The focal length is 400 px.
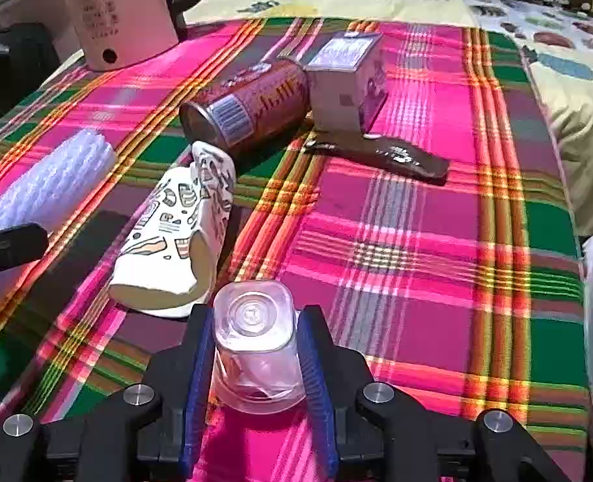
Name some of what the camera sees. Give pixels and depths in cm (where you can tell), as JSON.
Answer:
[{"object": "brown wrapper", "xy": [391, 155], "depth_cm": 23.9}, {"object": "small carton", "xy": [345, 81], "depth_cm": 23.8}, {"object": "crushed paper cup", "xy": [176, 243], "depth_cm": 19.5}, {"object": "red can", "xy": [248, 107], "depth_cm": 23.6}, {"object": "small clear plastic cup", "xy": [258, 348]}]

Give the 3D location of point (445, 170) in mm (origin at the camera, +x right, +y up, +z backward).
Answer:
(92, 41, -231)

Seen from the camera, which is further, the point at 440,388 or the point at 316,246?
the point at 316,246

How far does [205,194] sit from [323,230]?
6.6 centimetres

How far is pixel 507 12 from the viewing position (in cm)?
67.8

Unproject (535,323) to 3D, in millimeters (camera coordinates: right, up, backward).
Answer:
(114, -40, -163)

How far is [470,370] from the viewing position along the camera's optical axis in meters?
0.154

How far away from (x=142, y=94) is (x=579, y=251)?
0.390 m

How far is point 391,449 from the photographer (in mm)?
65

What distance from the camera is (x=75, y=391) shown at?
0.159m

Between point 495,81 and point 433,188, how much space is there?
0.550 feet

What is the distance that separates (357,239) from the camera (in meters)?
0.209

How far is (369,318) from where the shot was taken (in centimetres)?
17.8

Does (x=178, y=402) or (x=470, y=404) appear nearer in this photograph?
(x=178, y=402)

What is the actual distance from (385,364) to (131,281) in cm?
12.1

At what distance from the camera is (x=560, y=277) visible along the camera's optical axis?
177 mm

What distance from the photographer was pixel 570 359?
148 mm

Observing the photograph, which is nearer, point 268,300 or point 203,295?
point 268,300
